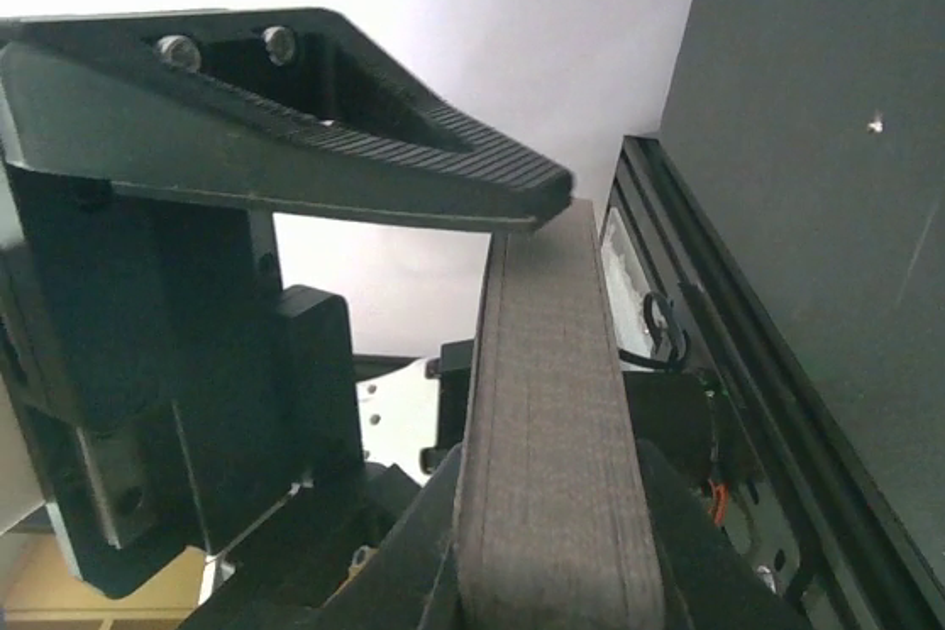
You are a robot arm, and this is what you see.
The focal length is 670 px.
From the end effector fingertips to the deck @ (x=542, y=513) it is 4.2 centimetres.
